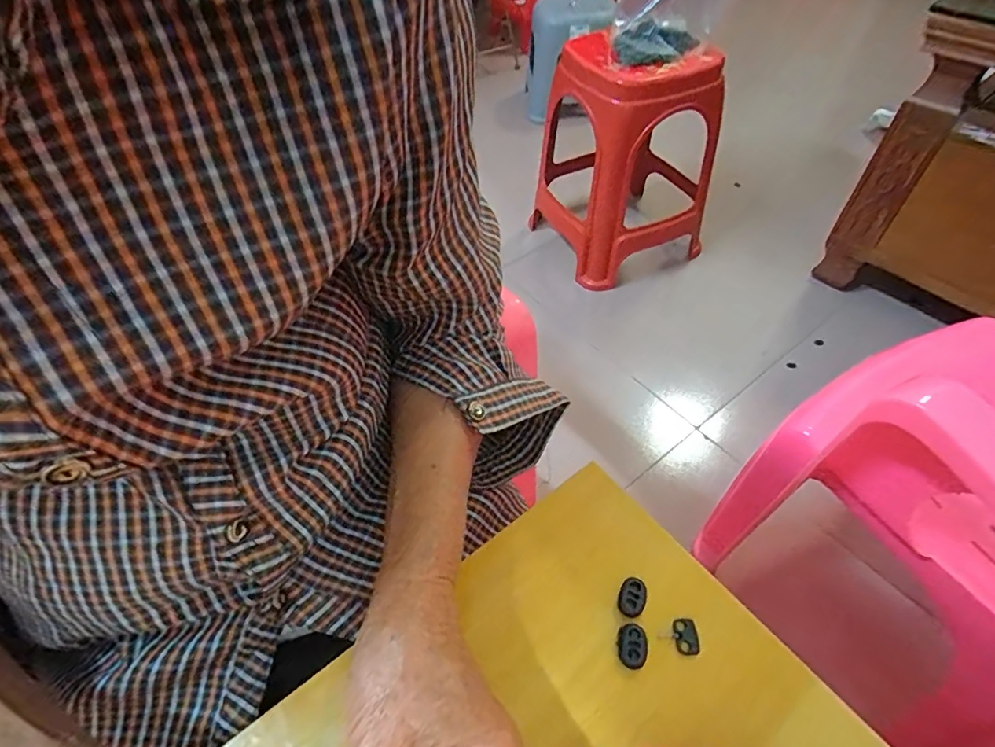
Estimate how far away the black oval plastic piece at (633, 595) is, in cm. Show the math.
Edge pixels: (631, 576), (631, 618)
Physical size ≈ 2.4 cm
Apparent size = 618 - 576 = 42 px
Focal length ≈ 510 px
Depth = focal length * physical size / apparent size = 510 * 2.4 / 42 = 29.1 cm
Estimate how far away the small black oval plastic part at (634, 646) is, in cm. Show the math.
Edge pixels: (632, 622), (632, 670)
Physical size ≈ 2.6 cm
Apparent size = 670 - 622 = 48 px
Depth = focal length * physical size / apparent size = 510 * 2.6 / 48 = 27.6 cm
